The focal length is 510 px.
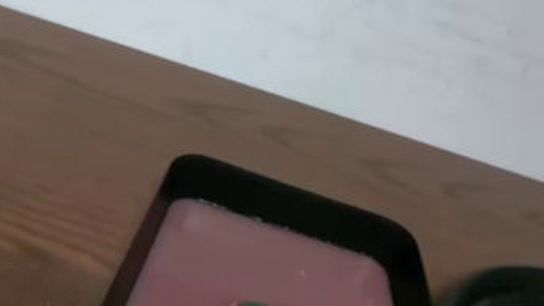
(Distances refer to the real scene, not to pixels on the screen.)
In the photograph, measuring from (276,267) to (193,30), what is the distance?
0.327m

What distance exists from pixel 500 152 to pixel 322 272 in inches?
15.33

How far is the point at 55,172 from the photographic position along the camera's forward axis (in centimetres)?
36.6

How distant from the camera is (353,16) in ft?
1.879

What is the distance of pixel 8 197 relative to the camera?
0.329 meters

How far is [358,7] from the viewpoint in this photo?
22.37 inches

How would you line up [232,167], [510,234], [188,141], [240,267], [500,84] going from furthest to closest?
1. [500,84]
2. [510,234]
3. [188,141]
4. [232,167]
5. [240,267]

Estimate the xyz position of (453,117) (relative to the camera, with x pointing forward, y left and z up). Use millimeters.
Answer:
(628, -220, 43)

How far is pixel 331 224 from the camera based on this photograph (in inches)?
15.11

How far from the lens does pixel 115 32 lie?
0.581 meters

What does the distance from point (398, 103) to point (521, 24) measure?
0.157 meters

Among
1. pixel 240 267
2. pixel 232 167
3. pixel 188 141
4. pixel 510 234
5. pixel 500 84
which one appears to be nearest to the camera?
pixel 240 267

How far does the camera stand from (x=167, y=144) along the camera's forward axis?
1.464 ft

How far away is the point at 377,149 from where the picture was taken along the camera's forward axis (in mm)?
581

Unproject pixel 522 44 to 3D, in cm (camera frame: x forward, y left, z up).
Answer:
(58.7, -28.3, 12.2)

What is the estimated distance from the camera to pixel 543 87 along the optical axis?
0.611m

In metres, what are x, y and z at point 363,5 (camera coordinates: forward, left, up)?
(0.567, -0.100, 0.161)

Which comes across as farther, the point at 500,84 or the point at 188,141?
the point at 500,84

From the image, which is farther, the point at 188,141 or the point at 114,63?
the point at 114,63

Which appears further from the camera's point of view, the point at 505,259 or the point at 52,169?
the point at 505,259

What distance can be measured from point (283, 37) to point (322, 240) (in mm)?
277

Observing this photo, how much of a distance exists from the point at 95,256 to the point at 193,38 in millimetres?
334

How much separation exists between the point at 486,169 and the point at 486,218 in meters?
0.127
